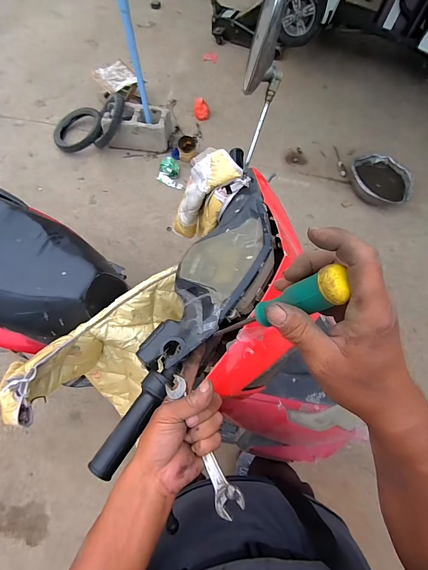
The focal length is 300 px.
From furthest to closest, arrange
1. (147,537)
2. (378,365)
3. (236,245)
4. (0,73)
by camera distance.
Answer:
(0,73) → (236,245) → (147,537) → (378,365)

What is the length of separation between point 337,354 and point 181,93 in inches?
75.98

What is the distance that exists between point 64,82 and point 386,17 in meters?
1.767

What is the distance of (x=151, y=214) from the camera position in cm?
166.9

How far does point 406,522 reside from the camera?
0.265 meters

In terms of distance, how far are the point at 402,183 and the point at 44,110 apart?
1887 millimetres

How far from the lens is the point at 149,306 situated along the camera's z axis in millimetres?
770

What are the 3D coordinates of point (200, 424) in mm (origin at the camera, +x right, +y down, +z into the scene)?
(-15, 153, 329)

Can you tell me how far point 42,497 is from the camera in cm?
109.0

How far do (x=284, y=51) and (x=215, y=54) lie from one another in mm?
451

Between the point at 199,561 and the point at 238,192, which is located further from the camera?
the point at 238,192

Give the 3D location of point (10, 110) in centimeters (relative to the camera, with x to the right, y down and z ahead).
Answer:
(-105.7, -91.0, 156.1)

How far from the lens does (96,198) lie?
57.48 inches

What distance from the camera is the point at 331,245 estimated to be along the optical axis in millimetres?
212

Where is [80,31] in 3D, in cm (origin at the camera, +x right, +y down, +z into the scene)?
(-81.5, -154.9, 182.9)

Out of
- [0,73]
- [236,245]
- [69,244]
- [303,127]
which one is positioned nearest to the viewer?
[236,245]

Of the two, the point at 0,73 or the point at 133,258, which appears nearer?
the point at 133,258

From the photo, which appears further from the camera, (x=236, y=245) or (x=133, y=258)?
(x=133, y=258)

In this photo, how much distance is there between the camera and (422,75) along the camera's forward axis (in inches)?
61.14

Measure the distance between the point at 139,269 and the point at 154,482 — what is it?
1.259 m

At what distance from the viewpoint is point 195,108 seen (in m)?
1.629

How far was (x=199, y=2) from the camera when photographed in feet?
6.029

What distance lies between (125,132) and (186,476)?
1573 mm
